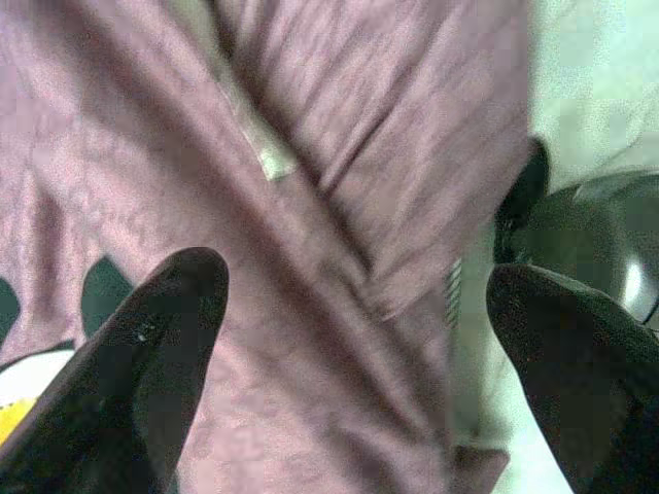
depth at pixel (570, 336): 74 millimeters.
closer to viewer pixel (209, 322) vs pixel (126, 353): Pixel (126, 353).
depth at pixel (631, 65): 493 millimeters.
Euclidean pixel (631, 386)–pixel (570, 336): 14 millimeters.
camera-to-pixel (573, 292) distance: 77 millimeters.
sensor-to-pixel (631, 386) distance: 60 millimeters.
real distance pixel (573, 292) to pixel (209, 322): 74 millimeters.
